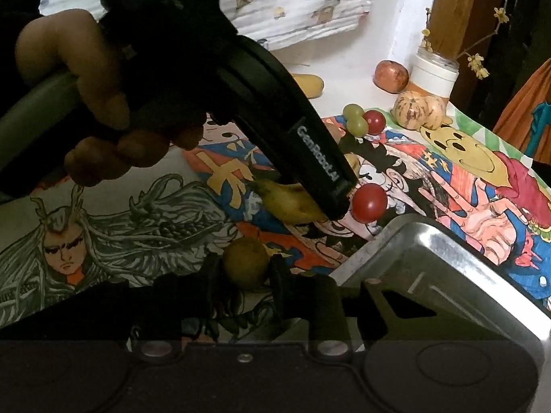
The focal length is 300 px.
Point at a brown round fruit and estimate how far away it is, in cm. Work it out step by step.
Position in the image: (244, 256)
Opposite edges: (245, 236), (245, 290)
Size in the image = 290 - 236 = 54 px
True size ≈ 2.5 cm
Depth = focal length · true size / size in the image = 300 · 2.5 / 54 = 13.9 cm
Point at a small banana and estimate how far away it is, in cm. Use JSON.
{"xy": [289, 203], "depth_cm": 18.8}
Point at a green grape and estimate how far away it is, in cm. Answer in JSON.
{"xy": [352, 111], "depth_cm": 33.9}
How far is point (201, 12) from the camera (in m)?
0.09
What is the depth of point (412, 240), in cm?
20.1
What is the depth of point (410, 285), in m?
0.17
